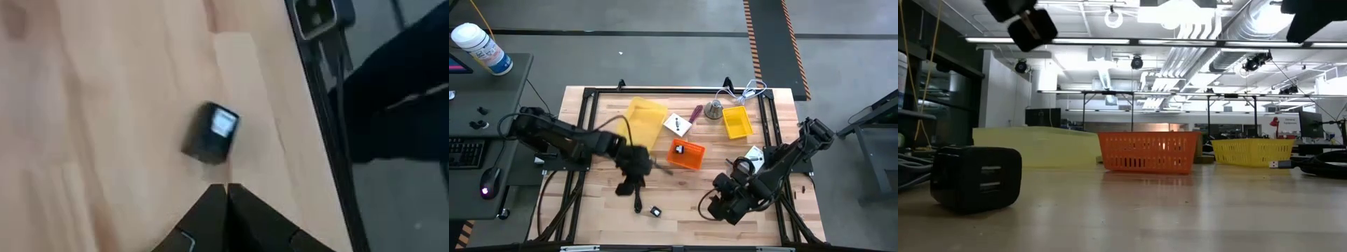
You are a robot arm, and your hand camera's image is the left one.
Q: The small black-and-white cube @ (211, 131) is how far from the camera (mm)?
A: 267mm.
Q: Of the spot at pixel (288, 1) and the spot at pixel (214, 243), which sits deeper in the scene?
A: The spot at pixel (288, 1).
Q: Say which is more distant from the camera: the spot at pixel (243, 216) or the spot at pixel (447, 250).
A: The spot at pixel (447, 250).
